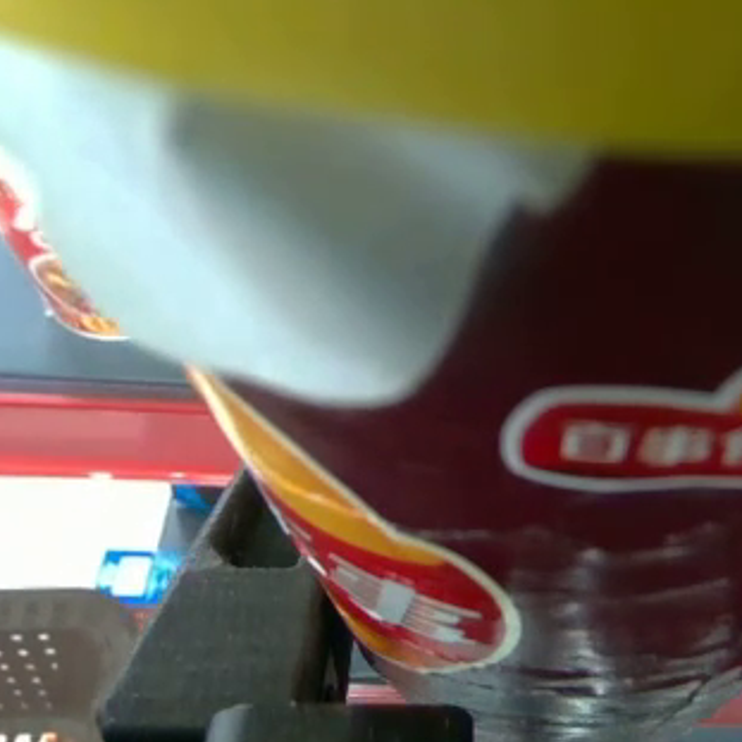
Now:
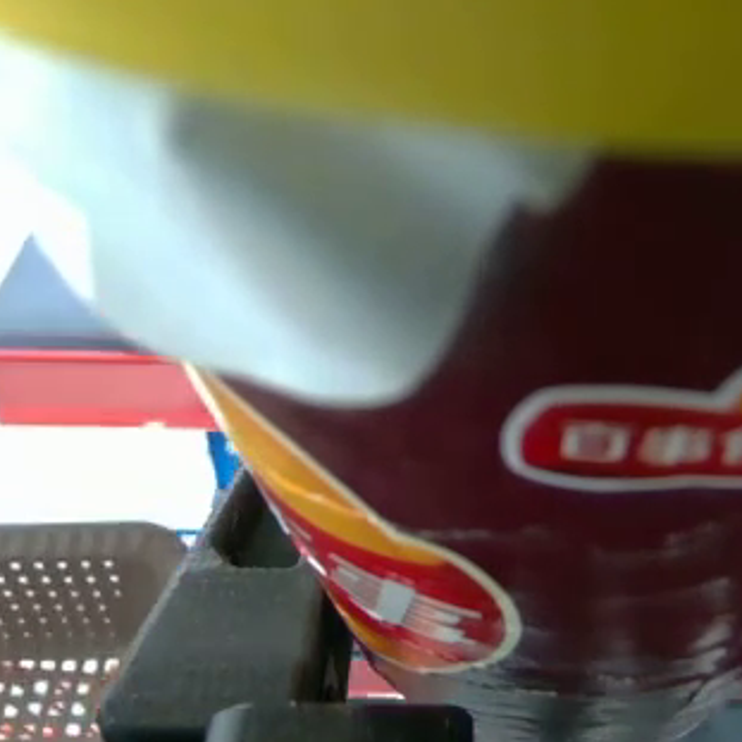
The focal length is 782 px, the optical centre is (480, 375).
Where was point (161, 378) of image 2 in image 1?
[104, 425]
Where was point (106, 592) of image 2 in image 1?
[40, 665]
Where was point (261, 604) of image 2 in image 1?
on the gripper
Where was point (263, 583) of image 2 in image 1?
on the gripper
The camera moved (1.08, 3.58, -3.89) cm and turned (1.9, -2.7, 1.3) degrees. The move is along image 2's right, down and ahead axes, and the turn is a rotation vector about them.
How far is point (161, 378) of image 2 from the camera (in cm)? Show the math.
Same point in image 1: (104, 425)
Lens distortion: small
Corrected for the turn = (104, 425) rotated by (-1.9, 2.7, -1.3) degrees = (149, 458)
Shift in y = 458 - 378 = 80 px
Pixels from centre = 458 - 375 = 83 px
Depth = (focal length * move down - pixels from centre * move ahead) / shift = (782 * 3.58 - 83 * (-3.89)) / 80 = (2799.56 - (-322.87)) / 80 = 3122.43 / 80 = 39.0 cm
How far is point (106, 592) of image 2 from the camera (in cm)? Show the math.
Same point in image 1: (40, 665)
Lens distortion: small
Corrected for the turn = (40, 665) rotated by (-1.9, 2.7, -1.3) degrees = (89, 697)
Shift in y = 697 - 592 = 105 px
Pixels from centre = 697 - 375 = 322 px
Depth = (focal length * move down - pixels from centre * move ahead) / shift = (782 * 3.58 - 322 * (-3.89)) / 105 = (2799.56 - (-1252.58)) / 105 = 4052.14 / 105 = 38.6 cm
